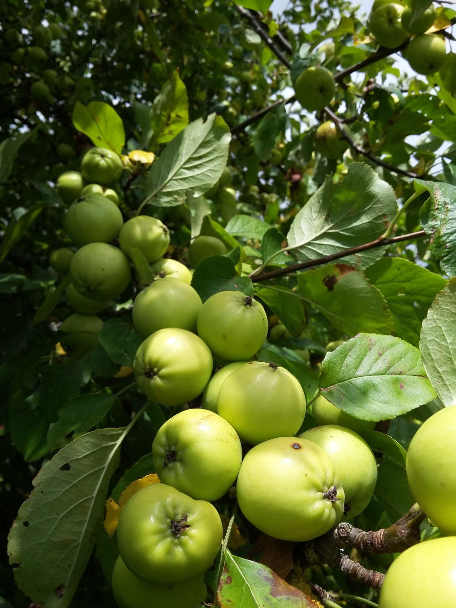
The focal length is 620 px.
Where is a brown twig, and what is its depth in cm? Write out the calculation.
Position in the image: (336, 257)
Opposite edges: (252, 279), (423, 231)
Size in pixels = sqrt((423 - 252)^2 + (279 - 231)^2) = 178 px
Real size ≈ 12.3 cm
Distance = focal length * real size / size in pixels = 620 * 12.3 / 178 = 42.8 cm
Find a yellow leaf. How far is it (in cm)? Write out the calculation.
Position in the image: (123, 501)
Opposite edges: (104, 525), (151, 473)
Size in pixels = sqrt((151 - 104)^2 + (525 - 473)^2) = 70 px
Real size ≈ 3.7 cm
Distance = focal length * real size / size in pixels = 620 * 3.7 / 70 = 32.8 cm
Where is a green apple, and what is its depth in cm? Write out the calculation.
Position in the image: (289, 489)
Opposite edges: (246, 454), (334, 524)
Size in pixels = sqrt((334 - 246)^2 + (524 - 454)^2) = 112 px
Real size ≈ 5.1 cm
Distance = focal length * real size / size in pixels = 620 * 5.1 / 112 = 28.2 cm
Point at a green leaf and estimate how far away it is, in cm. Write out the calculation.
Position in the image: (375, 377)
Opposite edges: (322, 372), (430, 382)
Size in pixels = sqrt((430 - 322)^2 + (382 - 372)^2) = 108 px
Real size ≈ 5.7 cm
Distance = focal length * real size / size in pixels = 620 * 5.7 / 108 = 32.7 cm
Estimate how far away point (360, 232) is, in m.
0.424
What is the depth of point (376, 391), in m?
0.323
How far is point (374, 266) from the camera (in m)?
0.416
